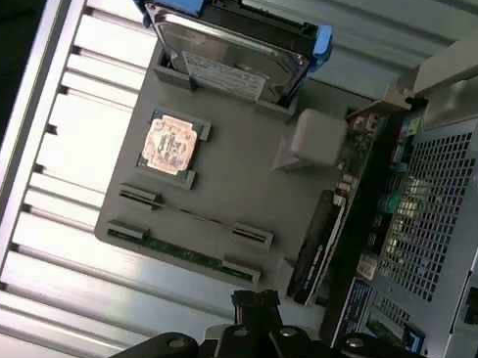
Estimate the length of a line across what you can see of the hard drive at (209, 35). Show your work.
True span ≈ 11.2 cm
Edges: (139, 9), (311, 73)
Span in the image = √((311 - 139)² + (73 - 9)²) = 184 px
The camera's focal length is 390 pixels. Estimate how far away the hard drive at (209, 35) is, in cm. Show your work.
Depth = focal length · true span / span in the image = 390 · 11.2 / 184 = 23.7 cm
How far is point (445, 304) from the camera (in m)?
0.217
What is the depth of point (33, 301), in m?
0.372
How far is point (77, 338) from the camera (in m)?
0.372
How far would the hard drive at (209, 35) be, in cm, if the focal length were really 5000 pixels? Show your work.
Depth = focal length · true span / span in the image = 5000 · 11.2 / 184 = 304.3 cm
